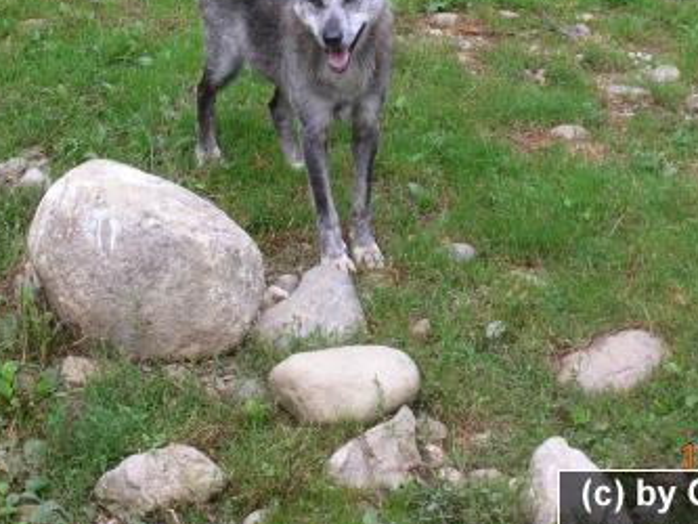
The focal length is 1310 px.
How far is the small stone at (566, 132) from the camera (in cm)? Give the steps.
Edge pixels: (549, 131), (588, 134)
Actual span ≈ 26.4 cm
Apparent span = √((588 - 549)² + (134 - 131)²) = 39 px
Distance from the camera = focal length × actual span / apparent span = 1310 × 26.4 / 39 = 886.8 cm
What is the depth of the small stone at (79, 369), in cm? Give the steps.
Edge pixels: (58, 371), (99, 371)
Actual span ≈ 19.1 cm
Apparent span = 99 - 58 = 41 px
Distance from the camera = focal length × actual span / apparent span = 1310 × 19.1 / 41 = 610.3 cm
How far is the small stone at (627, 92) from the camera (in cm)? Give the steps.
Edge pixels: (601, 88), (648, 93)
Actual span ≈ 34.3 cm
Apparent span = √((648 - 601)² + (93 - 88)²) = 47 px
Distance from the camera = focal length × actual span / apparent span = 1310 × 34.3 / 47 = 956.0 cm
